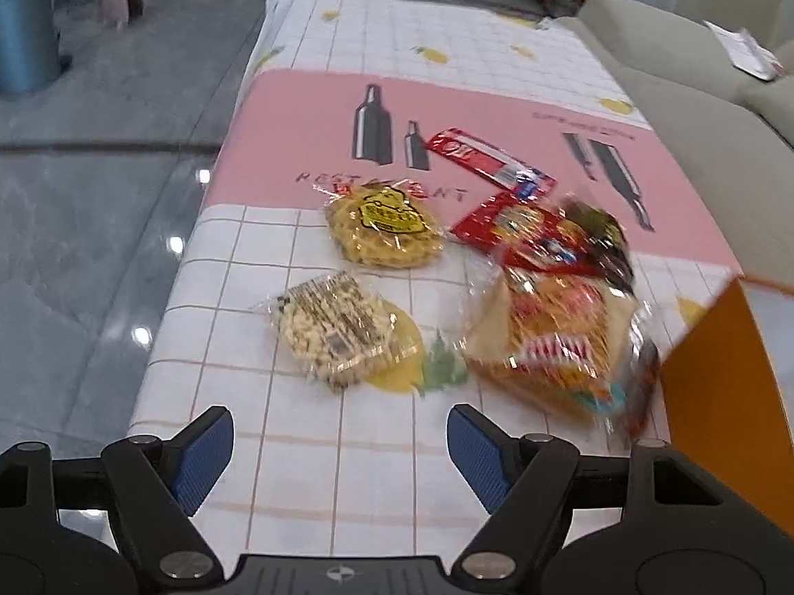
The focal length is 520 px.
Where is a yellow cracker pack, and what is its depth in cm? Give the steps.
Position in the image: (383, 234)
Edge pixels: (342, 255), (418, 210)
Span in pixels = sqrt((418 - 342)**2 + (255 - 210)**2) = 88 px
Actual span ~ 7.3 cm
Depth = focal length * actual span / span in pixels = 520 * 7.3 / 88 = 43.1 cm
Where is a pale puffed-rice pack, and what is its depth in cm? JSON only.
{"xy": [336, 330], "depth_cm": 33.9}
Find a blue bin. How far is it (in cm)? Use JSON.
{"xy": [14, 33], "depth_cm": 119.4}
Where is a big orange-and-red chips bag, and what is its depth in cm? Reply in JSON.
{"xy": [554, 341], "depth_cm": 29.6}
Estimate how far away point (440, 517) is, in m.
0.282
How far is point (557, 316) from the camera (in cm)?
30.5
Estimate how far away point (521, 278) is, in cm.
32.7
